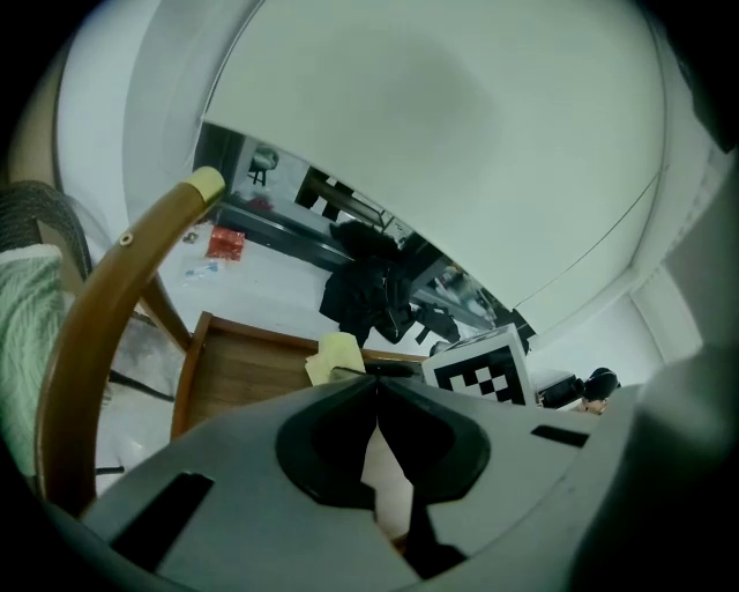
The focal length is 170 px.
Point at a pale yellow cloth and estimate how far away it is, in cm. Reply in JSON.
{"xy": [337, 348], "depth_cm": 20.0}
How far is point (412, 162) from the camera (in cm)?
36.7
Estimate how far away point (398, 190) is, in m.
0.423
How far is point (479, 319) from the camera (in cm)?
143.0
